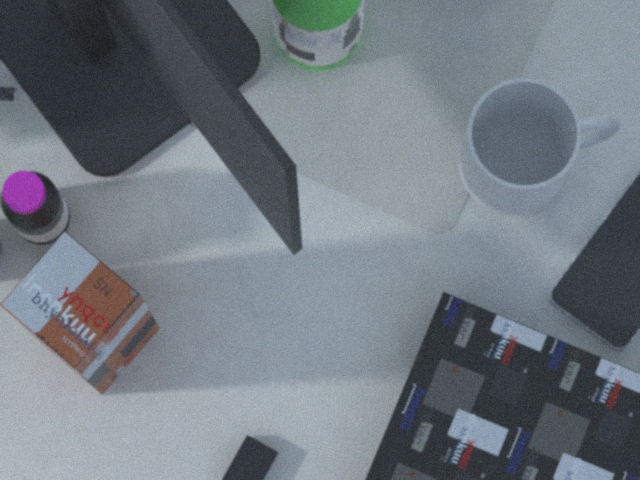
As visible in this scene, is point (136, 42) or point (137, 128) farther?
point (137, 128)

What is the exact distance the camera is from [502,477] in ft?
5.655

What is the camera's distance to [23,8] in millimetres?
1827

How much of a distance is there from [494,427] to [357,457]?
117 mm

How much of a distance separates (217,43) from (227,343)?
23.5 cm

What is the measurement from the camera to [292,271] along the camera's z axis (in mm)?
1805

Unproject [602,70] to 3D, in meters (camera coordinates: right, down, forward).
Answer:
(0.222, -0.133, 1.829)

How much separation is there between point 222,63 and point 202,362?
0.767ft

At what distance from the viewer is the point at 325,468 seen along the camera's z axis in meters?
1.781

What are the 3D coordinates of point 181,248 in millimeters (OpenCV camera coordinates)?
(-107, 7, 1809)

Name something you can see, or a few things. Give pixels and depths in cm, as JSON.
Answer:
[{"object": "box", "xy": [82, 312], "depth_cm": 160.2}]

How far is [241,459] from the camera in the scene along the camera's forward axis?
1.767m

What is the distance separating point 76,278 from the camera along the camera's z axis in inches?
63.21

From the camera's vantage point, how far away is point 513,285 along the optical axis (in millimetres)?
1803

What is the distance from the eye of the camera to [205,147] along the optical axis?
1.821 m

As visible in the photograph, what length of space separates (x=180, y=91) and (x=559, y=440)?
1.273ft
